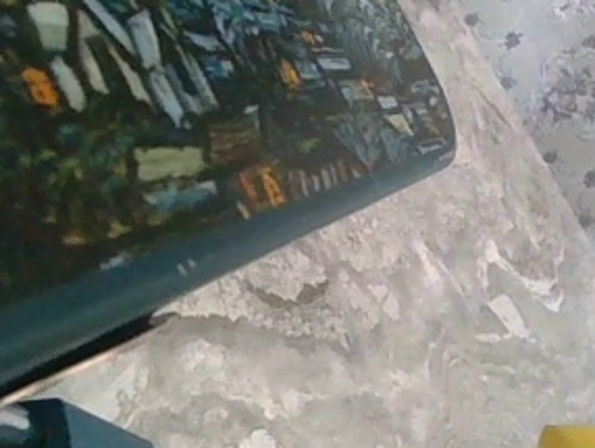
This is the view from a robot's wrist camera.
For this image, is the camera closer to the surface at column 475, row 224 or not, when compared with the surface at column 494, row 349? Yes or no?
no
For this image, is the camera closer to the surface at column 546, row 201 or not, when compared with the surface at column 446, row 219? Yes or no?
no
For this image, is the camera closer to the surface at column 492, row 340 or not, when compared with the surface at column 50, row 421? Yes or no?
no
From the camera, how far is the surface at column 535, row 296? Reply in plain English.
Along the camera's viewing axis, the surface at column 535, row 296 is 39.3cm out.
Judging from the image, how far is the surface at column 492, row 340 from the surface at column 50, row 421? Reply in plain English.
From the surface at column 492, row 340 to the surface at column 50, row 421 it is 25.6cm.
